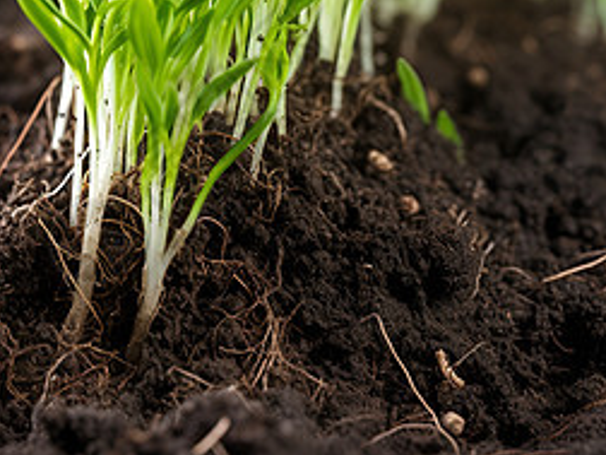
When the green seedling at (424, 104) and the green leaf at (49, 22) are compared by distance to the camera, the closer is the green leaf.
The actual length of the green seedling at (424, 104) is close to 1.8 cm.
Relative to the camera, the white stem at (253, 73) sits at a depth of 20.9 cm.
